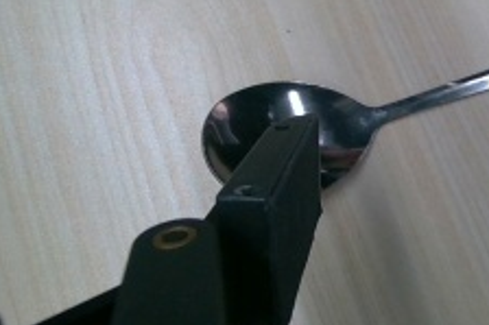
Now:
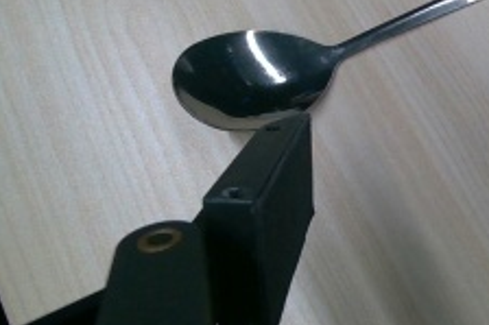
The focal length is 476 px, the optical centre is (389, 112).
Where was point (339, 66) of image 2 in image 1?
[378, 131]
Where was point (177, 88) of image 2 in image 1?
[207, 145]
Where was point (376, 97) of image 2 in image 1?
[414, 169]
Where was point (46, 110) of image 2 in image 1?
[55, 139]
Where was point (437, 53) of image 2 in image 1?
[483, 129]
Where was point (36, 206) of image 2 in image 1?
[33, 246]
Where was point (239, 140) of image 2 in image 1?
hidden
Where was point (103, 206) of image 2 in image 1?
[108, 255]
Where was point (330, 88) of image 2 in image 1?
[367, 154]
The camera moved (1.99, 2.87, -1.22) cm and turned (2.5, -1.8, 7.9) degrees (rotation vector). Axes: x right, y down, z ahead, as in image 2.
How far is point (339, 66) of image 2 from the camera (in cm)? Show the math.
Match in image 1: (378, 131)
Lens distortion: small
With the camera's turn undone = (378, 131) rotated by (-2.5, 1.8, -7.9) degrees = (397, 152)
Parallax in y = 152 - 66 = 86 px
Pixels from centre = 152 - 112 = 40 px
Depth = (focal length * move down - pixels from centre * move ahead) / parallax = (476 * 2.87 - 40 * (-1.22)) / 86 = (1366.12 - (-48.8)) / 86 = 1414.92 / 86 = 16.5 cm
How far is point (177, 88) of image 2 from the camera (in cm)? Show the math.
Match in image 1: (207, 145)
Lens distortion: small
With the camera's turn undone = (207, 145) rotated by (-2.5, 1.8, -7.9) degrees = (231, 189)
Parallax in y = 189 - 88 = 101 px
Pixels from centre = 189 - 112 = 77 px
Depth = (focal length * move down - pixels from centre * move ahead) / parallax = (476 * 2.87 - 77 * (-1.22)) / 101 = (1366.12 - (-93.94)) / 101 = 1460.06 / 101 = 14.5 cm
